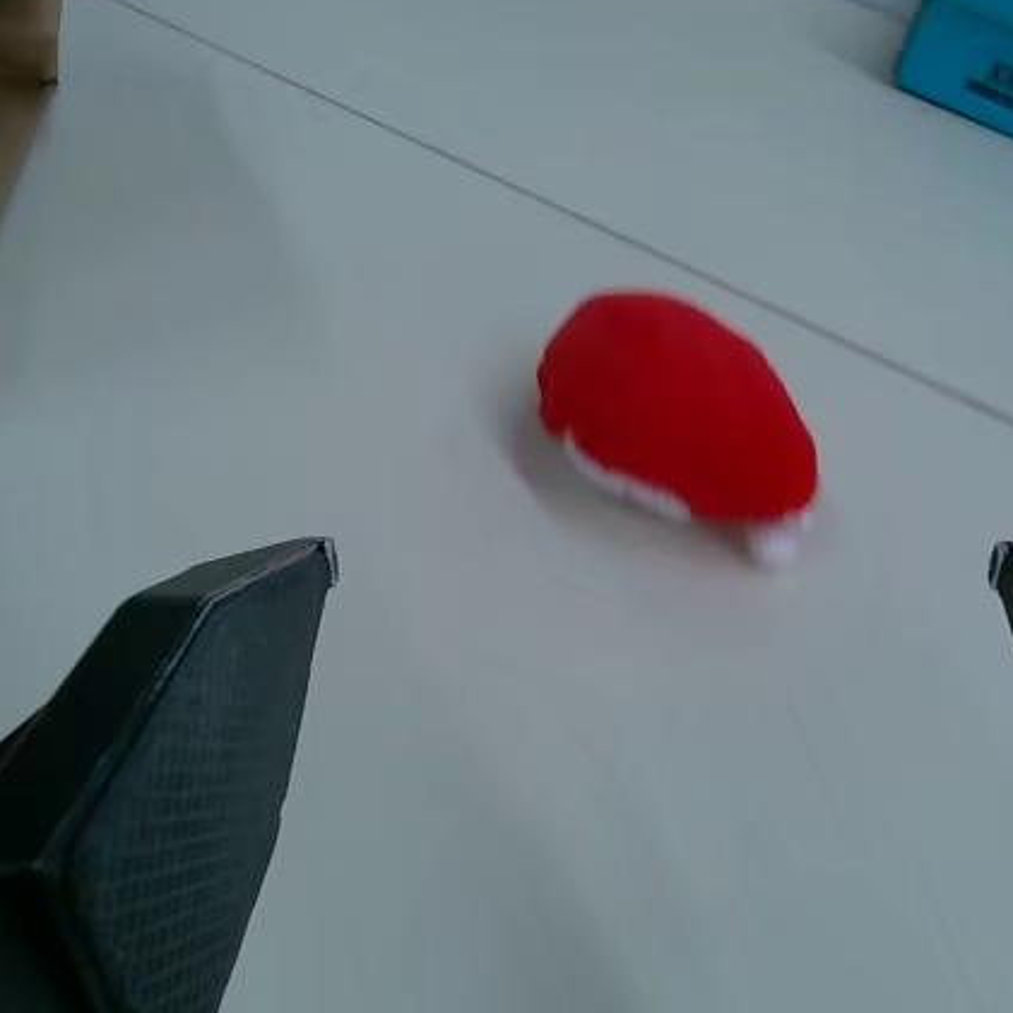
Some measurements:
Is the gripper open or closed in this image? It is open.
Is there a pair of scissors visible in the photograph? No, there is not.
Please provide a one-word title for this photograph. Tabletop
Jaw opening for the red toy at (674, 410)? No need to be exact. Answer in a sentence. The span of the red toy at (674, 410) from edge to edge is 46 mm.
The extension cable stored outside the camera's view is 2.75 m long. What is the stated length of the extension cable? The extension cable is 2.75 m long.
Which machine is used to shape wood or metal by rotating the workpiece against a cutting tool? A lathe.
